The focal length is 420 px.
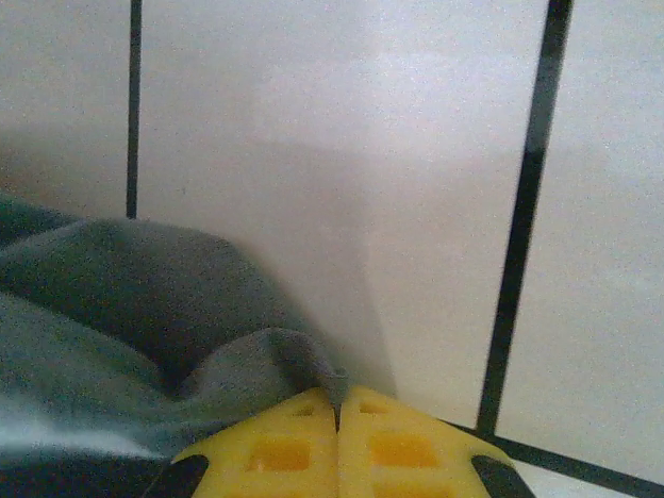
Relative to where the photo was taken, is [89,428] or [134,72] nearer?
[89,428]

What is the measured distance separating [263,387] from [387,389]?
2.7 centimetres

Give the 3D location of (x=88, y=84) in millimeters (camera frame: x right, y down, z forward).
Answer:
(-69, -46, 118)

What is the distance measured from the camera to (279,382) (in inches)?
3.51

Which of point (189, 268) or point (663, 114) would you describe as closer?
point (663, 114)

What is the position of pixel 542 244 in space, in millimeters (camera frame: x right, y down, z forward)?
(39, -1, 78)

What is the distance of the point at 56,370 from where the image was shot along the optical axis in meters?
0.092

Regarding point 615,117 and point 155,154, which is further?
point 155,154

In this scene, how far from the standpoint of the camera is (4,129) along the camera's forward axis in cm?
13.3

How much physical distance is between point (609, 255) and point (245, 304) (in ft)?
0.244

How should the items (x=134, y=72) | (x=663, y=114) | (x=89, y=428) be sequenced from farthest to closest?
1. (x=134, y=72)
2. (x=89, y=428)
3. (x=663, y=114)

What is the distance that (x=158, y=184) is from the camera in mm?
111

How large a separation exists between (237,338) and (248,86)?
59mm

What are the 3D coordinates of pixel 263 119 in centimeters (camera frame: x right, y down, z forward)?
(-1.6, -3.0, 9.8)

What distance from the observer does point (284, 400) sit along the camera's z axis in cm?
8.3

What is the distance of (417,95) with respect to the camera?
0.084 metres

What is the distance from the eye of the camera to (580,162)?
0.245 ft

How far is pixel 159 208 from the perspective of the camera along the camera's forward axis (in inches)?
4.41

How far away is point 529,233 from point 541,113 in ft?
0.072

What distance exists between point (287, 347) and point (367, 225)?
31 millimetres

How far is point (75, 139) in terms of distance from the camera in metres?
0.122

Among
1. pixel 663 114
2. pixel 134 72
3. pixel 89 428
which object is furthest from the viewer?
pixel 134 72

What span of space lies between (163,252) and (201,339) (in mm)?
23
